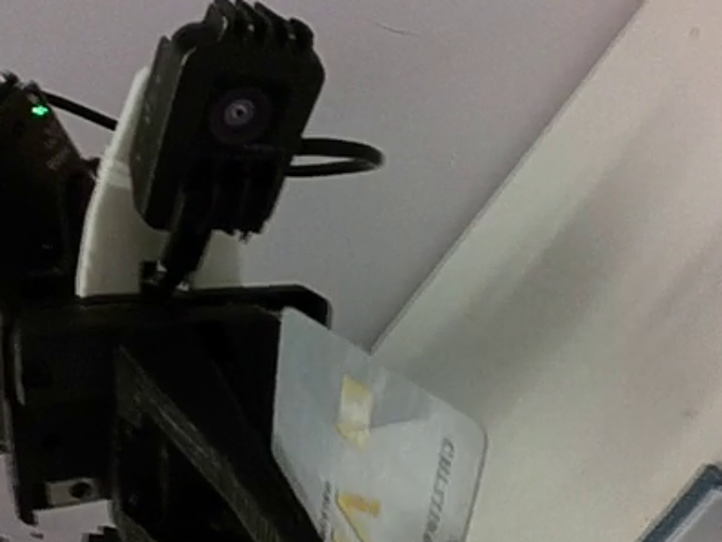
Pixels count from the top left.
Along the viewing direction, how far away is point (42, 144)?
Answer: It's 198 mm away.
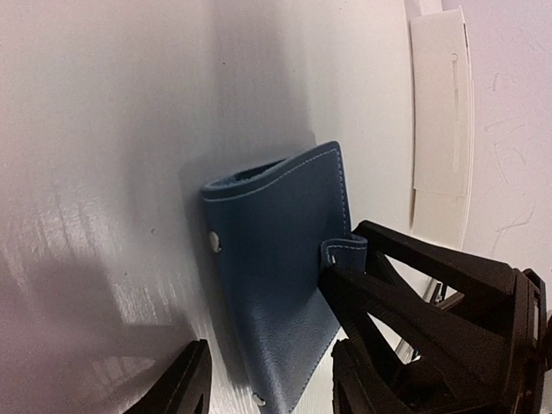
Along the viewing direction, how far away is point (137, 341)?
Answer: It's 76 mm away.
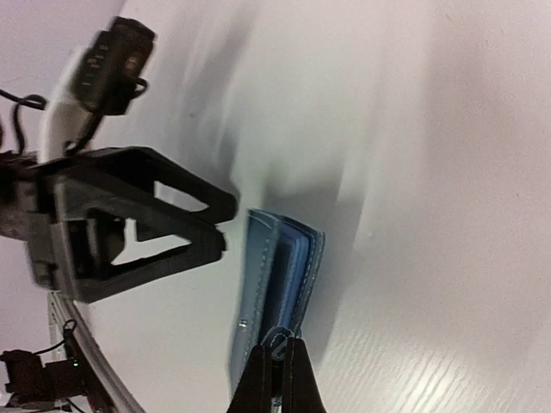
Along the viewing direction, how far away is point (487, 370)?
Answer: It's 97 mm away.
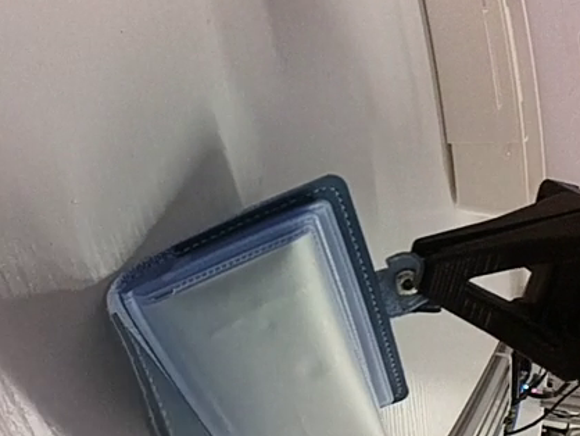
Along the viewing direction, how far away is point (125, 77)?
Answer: It's 140 mm away.
